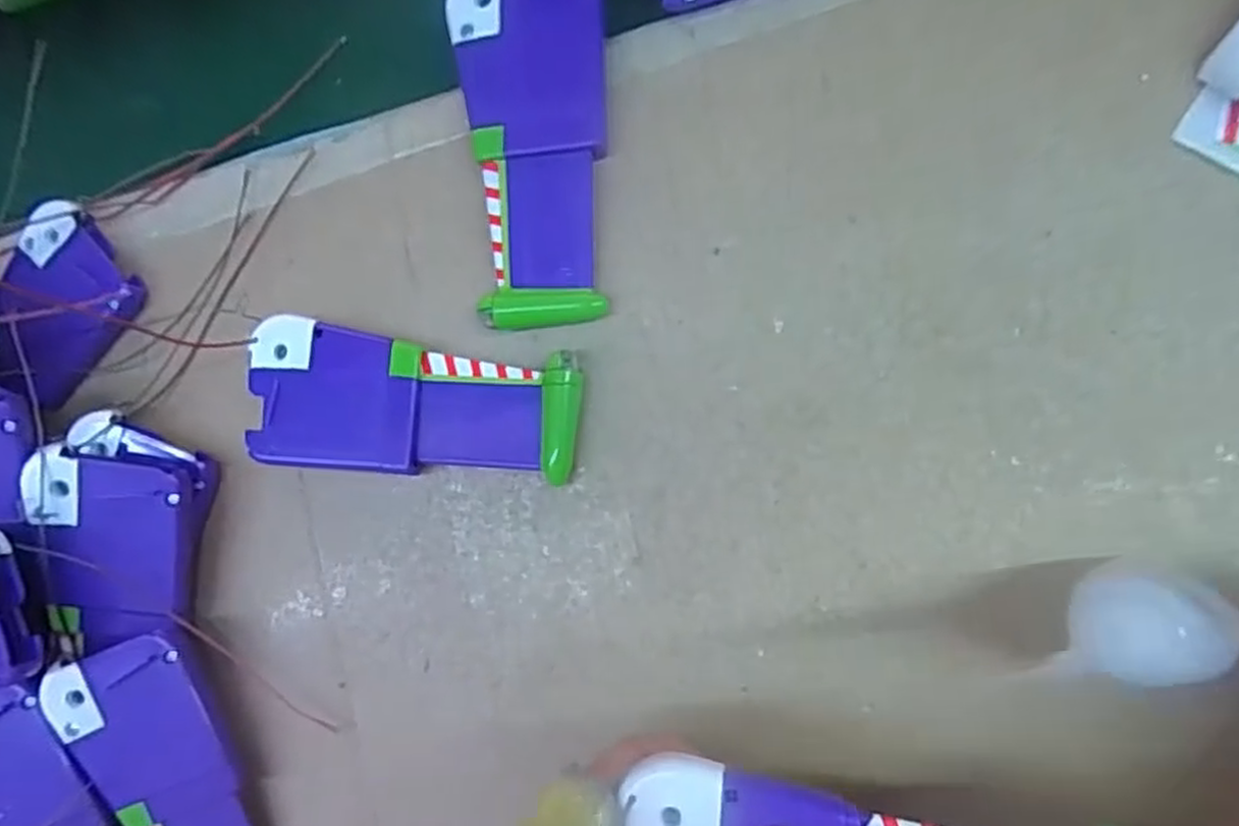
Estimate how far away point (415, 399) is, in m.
0.253
